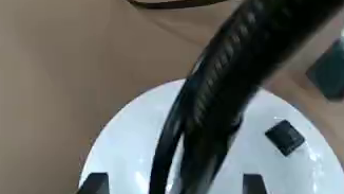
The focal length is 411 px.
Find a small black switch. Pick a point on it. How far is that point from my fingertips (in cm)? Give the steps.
Where the fingertips would meet: at (177, 192), depth ≈ 15.6 cm
Small black switch: at (286, 139), depth ≈ 21.9 cm
Ahead = object depth − fingertip depth = 21.9 − 15.6 = 6.3 cm
Right of the fingertips ≈ 5.5 cm
Down from the fingertips ≈ -0.8 cm
Straight-line distance = √(ahead² + right² + down²) = √(6.3² + 5.5² + (-0.8)²) = 8.4 cm
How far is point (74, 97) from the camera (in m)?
0.23
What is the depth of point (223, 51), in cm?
6.7
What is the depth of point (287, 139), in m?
0.22
